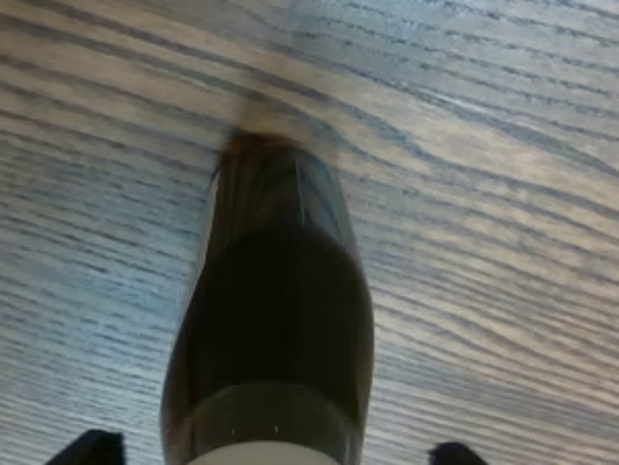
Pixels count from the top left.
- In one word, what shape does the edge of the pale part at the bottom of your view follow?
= Curved
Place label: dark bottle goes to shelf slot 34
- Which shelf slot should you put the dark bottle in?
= The dark bottle should go in shelf slot 34.
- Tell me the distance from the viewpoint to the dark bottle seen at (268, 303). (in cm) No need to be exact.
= 10
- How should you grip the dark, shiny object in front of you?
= Close your jaws evenly on its sides with a gentle but firm grip, since its smooth surface may slip.
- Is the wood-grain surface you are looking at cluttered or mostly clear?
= The surface is mostly clear, with just one dark, glossy object on it.
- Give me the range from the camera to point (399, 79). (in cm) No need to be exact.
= 16
